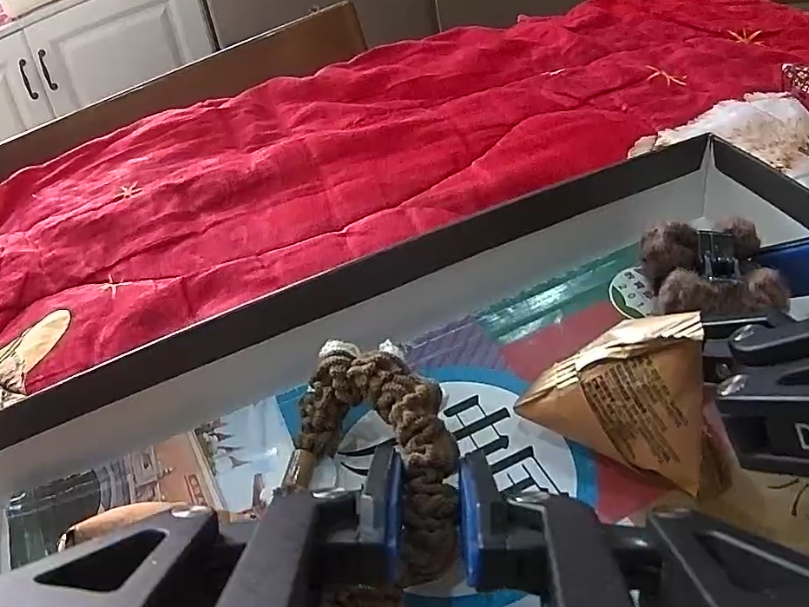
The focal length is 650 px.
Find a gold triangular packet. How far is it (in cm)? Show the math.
Pixel: (625, 410)
Endpoints: (603, 456), (665, 316)
Apparent size = √((665 - 603)² + (456 - 316)²) = 153 px
Real size ≈ 4.0 cm
Distance from the camera = focal length · real size / apparent size = 650 · 4.0 / 153 = 17.0 cm
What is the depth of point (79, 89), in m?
1.400
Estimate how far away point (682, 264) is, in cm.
19.8
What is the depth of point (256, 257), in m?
0.291
